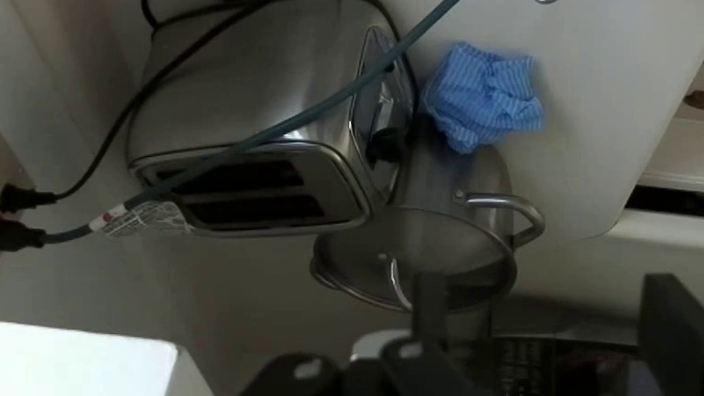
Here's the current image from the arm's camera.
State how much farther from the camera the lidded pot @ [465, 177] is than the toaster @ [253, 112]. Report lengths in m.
0.120 metres
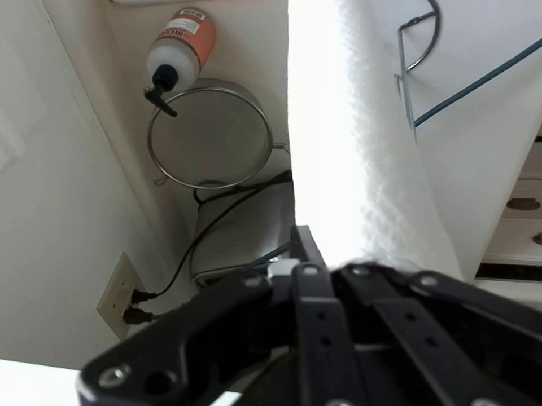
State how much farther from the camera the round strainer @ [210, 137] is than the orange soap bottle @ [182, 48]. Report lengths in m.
0.206 metres
